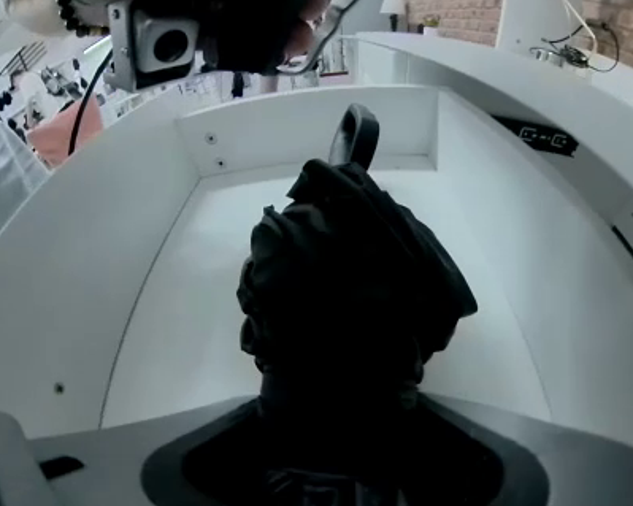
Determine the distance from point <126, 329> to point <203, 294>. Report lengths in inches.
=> 3.1in
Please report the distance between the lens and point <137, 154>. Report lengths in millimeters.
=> 202mm
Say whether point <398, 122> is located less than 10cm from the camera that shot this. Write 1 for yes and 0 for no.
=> 0
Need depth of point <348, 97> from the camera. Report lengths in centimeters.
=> 24.5cm
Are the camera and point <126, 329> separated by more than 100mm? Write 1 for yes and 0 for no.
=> 1
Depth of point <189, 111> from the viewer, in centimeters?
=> 28.5cm
